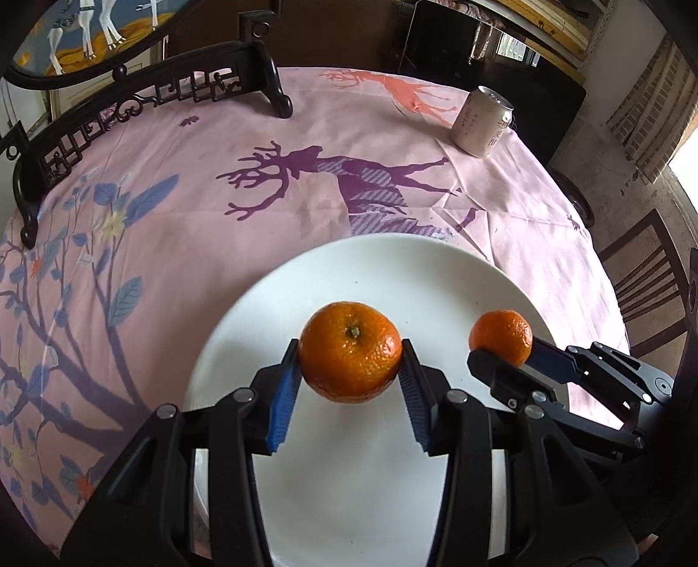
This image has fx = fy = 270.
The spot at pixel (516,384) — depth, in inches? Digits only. 4.0
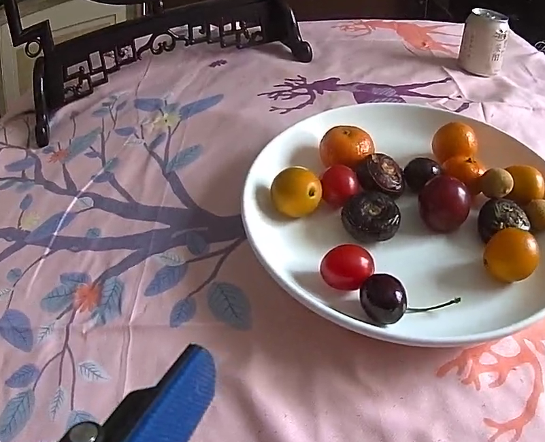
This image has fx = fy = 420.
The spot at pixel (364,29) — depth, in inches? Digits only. 25.7
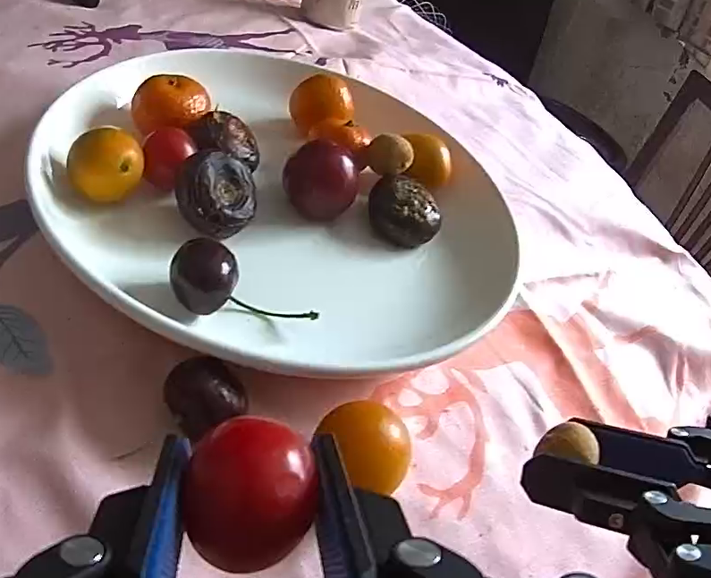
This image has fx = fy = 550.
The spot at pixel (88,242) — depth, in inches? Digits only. 8.4
